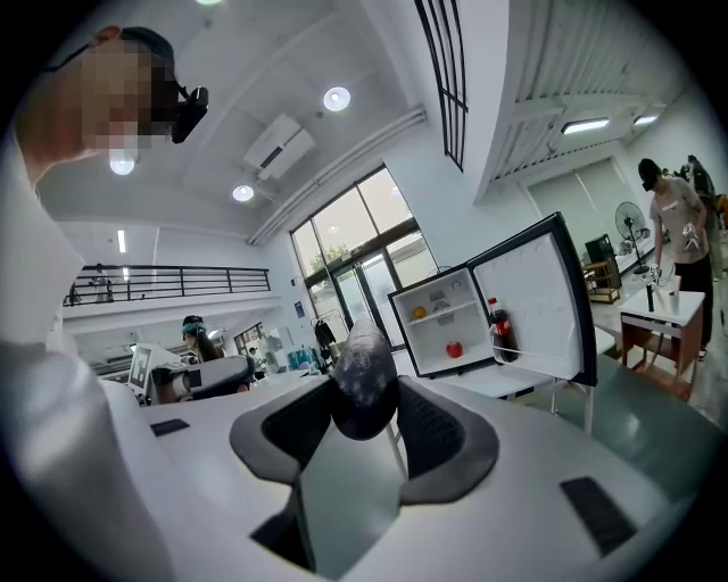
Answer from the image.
Prompt: Of the eggplant and point [519, 334], which has the smaller depth? Answer in JSON.
Response: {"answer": "eggplant"}

